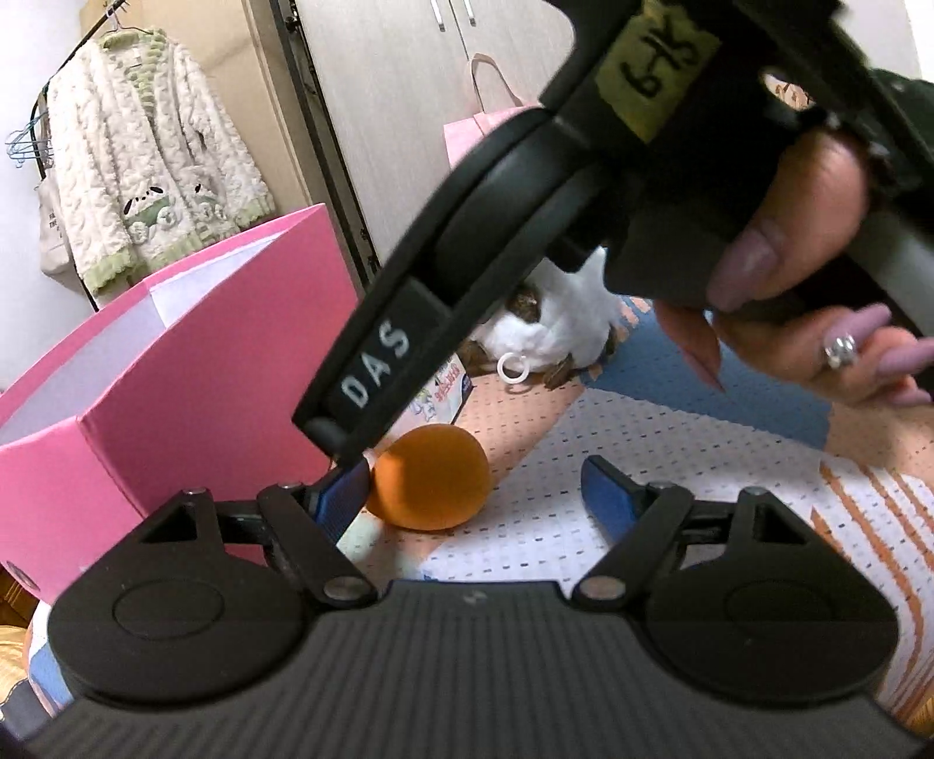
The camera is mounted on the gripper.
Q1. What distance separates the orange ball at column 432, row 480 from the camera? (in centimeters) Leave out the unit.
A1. 15

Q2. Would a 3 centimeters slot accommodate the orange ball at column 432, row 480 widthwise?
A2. nope

